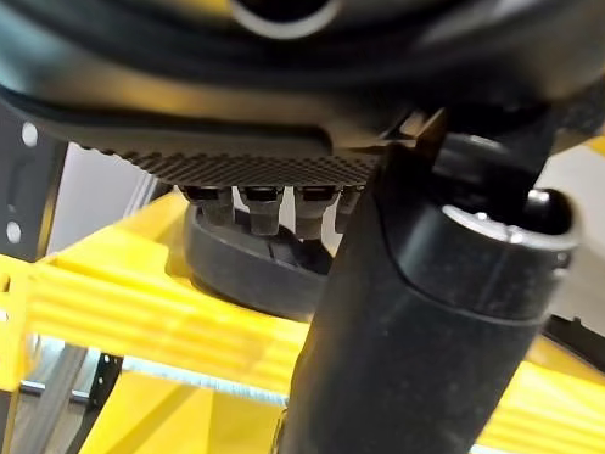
Would you say pixel x=348, y=326 or pixel x=12, y=239 is farther from the camera? Answer: Pixel x=12, y=239
Would you say pixel x=11, y=245 or pixel x=368, y=381 is farther from the camera? Answer: Pixel x=11, y=245
Would you say pixel x=236, y=286 or pixel x=293, y=85 is farther from the camera? Answer: Pixel x=236, y=286
dist pixel x=482, y=368 to pixel x=236, y=286? Answer: About 21.8 centimeters
Distance of pixel x=482, y=368 from camera < 10 centimeters? True or false? Answer: True
